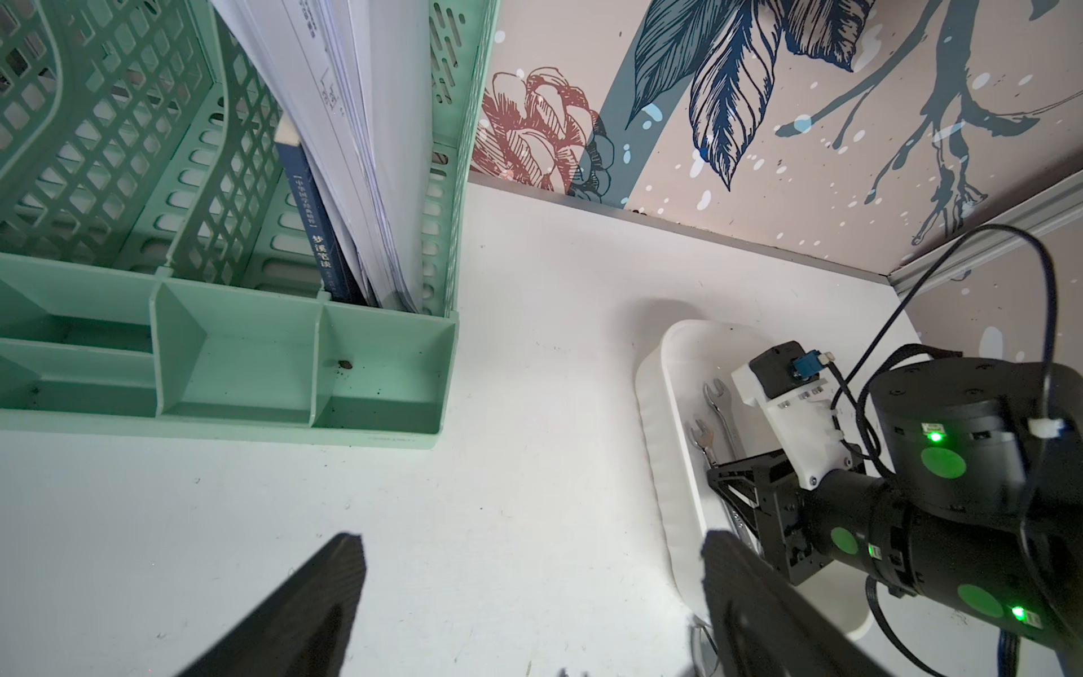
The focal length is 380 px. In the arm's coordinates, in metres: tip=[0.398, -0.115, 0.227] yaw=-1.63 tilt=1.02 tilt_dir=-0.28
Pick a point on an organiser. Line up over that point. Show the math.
Organiser: pixel (175, 330)
Spot straight below the gripper: (433, 555)
Offset right in the image ≈ -0.172 m
Offset up in the image ≈ 0.110 m
Image right, in the arm's axes = (cos(yaw), sin(yaw)) = (cos(-1.63), sin(-1.63)) = (-0.059, -0.998)
Image up, in the arm's axes = (-sin(yaw), cos(yaw)) = (0.998, -0.059)
Move = offset right × image right + offset up × image up = -0.172 × (-0.059, -0.998) + 0.110 × (0.998, -0.059) = (0.120, 0.165) m
Target = tip + move = (0.398, -0.115) + (0.120, 0.165) = (0.518, 0.050) m
Distance to move = √(0.120² + 0.165²) = 0.204 m
Lined up already (within 0.02 m)? 0.204 ≥ 0.02, so no
